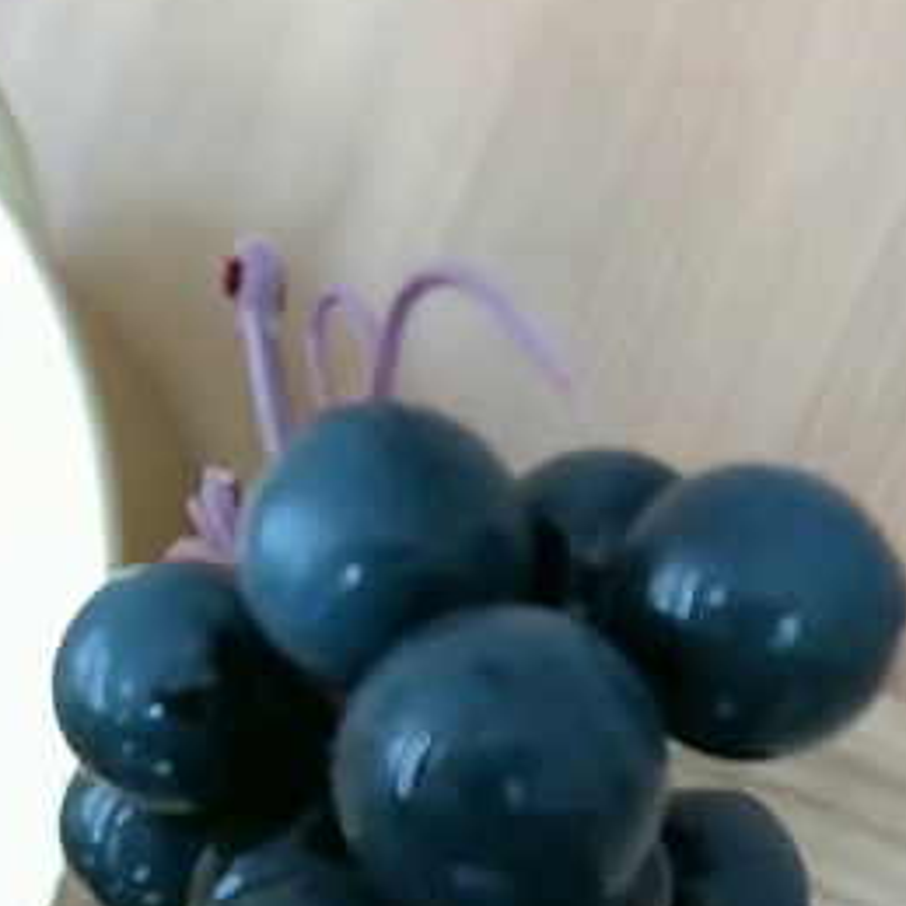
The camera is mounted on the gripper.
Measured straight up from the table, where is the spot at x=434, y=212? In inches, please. 0.0 inches.
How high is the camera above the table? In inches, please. 8.2 inches.
